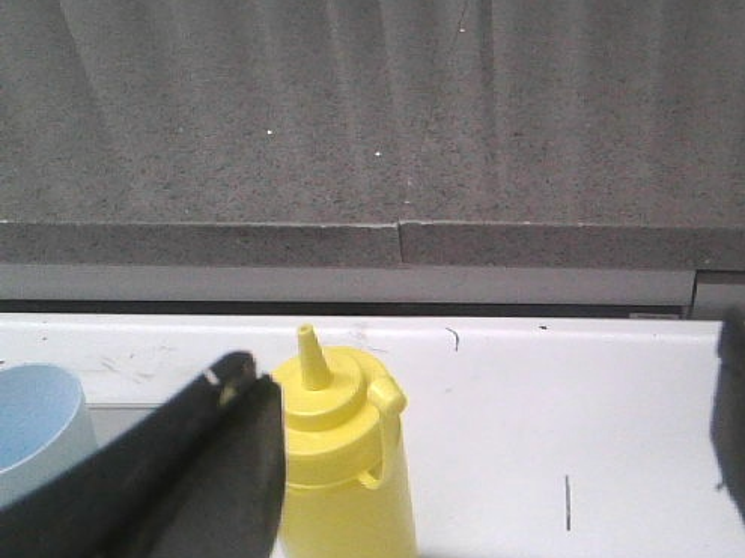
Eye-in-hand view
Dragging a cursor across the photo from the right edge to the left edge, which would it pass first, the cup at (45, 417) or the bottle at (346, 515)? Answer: the bottle
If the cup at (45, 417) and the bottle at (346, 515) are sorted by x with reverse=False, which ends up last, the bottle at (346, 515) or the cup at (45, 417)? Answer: the bottle
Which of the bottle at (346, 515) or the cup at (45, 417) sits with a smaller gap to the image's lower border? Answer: the bottle
